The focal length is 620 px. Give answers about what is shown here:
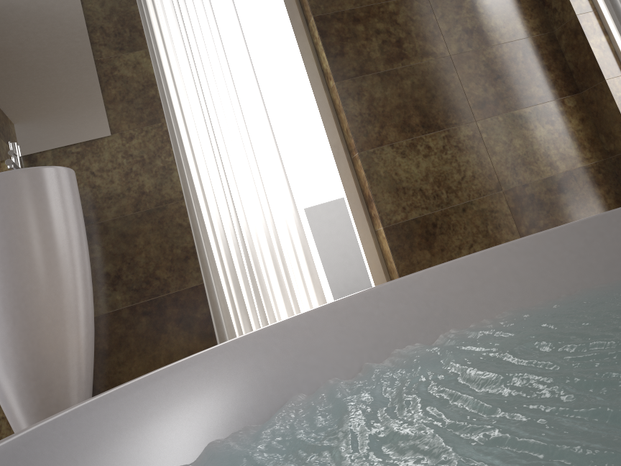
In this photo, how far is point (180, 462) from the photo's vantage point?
96cm

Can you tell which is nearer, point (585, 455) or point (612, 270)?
point (585, 455)

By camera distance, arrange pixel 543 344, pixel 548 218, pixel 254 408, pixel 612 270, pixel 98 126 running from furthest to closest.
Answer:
1. pixel 548 218
2. pixel 98 126
3. pixel 612 270
4. pixel 254 408
5. pixel 543 344

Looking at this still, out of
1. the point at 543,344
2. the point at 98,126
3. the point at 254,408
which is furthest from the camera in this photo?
the point at 98,126

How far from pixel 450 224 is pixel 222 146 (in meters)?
1.11

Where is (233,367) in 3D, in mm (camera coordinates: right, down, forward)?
(-135, 228, 1160)

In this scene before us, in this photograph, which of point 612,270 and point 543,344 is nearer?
point 543,344

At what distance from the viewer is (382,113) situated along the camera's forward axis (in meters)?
2.93

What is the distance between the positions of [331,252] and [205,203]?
2.87 m

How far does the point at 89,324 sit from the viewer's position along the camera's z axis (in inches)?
91.1

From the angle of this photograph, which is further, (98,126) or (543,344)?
(98,126)

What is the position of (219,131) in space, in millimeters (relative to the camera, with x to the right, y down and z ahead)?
(-402, -445, 2714)

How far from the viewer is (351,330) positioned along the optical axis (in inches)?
52.2

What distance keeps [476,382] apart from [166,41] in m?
2.29

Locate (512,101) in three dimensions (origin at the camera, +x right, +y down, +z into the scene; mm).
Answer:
(1023, -654, 3080)

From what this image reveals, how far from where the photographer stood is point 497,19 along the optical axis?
3.12 metres

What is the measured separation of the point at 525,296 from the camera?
1399mm

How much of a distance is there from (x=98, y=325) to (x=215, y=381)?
1.61 m

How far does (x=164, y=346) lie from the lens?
8.59 ft

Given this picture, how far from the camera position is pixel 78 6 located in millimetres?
2674

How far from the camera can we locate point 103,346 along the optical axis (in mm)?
2573

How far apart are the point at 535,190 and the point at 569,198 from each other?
18cm

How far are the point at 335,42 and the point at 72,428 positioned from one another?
7.84 feet
